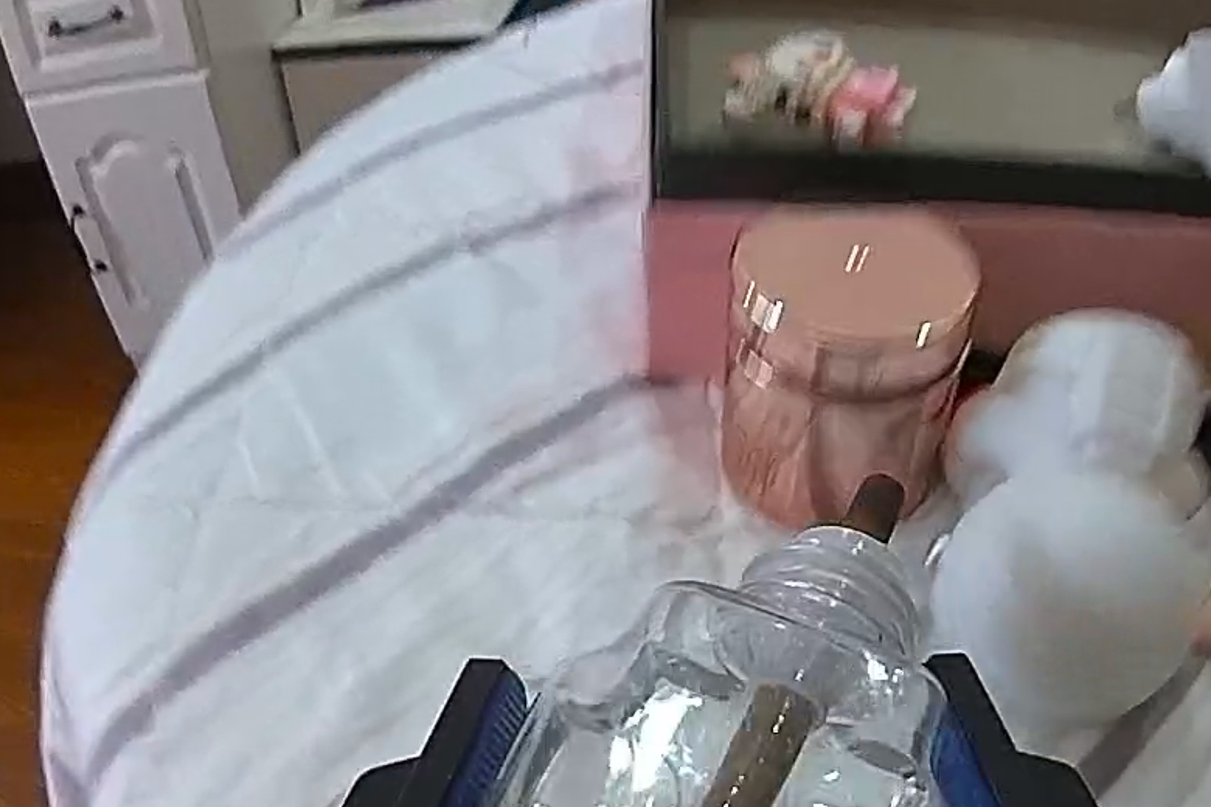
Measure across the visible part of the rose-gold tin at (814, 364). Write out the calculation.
Real size: about 4.1 cm
Edge pixels: (730, 359), (958, 373)
Apparent size = sqrt((958 - 730)^2 + (373 - 359)^2) = 228 px
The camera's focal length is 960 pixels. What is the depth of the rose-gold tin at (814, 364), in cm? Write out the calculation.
Distance = focal length * real size / apparent size = 960 * 4.1 / 228 = 17.3 cm
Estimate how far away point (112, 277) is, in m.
1.114
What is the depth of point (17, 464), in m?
1.116
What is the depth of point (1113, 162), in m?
0.185
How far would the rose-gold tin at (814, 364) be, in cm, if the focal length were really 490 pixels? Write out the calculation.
Distance = focal length * real size / apparent size = 490 * 4.1 / 228 = 8.8 cm
